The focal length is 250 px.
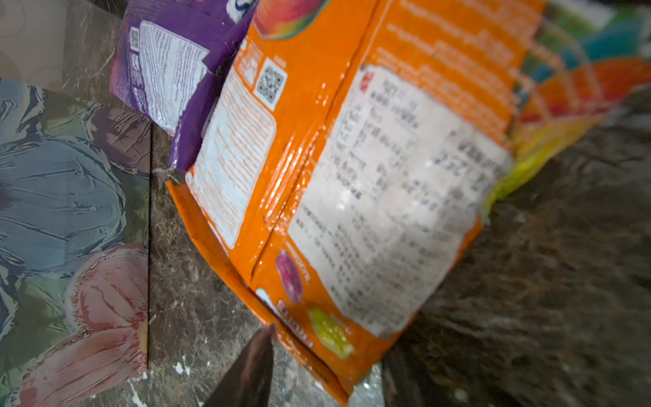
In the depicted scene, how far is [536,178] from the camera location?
74 mm

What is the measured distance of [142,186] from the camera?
0.710ft

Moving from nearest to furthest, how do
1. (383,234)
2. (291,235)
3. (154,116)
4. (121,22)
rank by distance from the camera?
(383,234), (291,235), (154,116), (121,22)

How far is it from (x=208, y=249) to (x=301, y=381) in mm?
75

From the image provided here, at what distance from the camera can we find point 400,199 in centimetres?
6.1

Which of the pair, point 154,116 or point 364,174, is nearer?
point 364,174

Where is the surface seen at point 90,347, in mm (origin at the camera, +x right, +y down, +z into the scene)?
(-174, 100, 185)

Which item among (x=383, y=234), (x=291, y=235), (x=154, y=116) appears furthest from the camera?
(x=154, y=116)

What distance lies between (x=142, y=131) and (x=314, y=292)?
0.746 feet

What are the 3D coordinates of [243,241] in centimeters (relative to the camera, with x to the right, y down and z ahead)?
(-3.3, 1.4, 10.1)

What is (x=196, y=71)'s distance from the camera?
13.0cm

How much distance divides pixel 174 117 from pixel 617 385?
8.07 inches

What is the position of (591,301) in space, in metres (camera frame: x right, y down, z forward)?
(0.072, 0.025, 0.067)

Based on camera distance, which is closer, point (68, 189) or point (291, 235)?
point (291, 235)

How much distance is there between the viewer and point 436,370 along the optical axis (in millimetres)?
88

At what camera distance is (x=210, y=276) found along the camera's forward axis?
6.60 inches

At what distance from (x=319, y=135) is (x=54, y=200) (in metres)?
0.20

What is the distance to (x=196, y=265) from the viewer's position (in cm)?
17.8

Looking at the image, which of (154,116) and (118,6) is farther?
(118,6)

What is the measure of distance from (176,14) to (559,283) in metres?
0.20

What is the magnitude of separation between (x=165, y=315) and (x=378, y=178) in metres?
0.22

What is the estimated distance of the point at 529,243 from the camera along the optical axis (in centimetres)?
7.5

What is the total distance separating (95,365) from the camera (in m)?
0.19
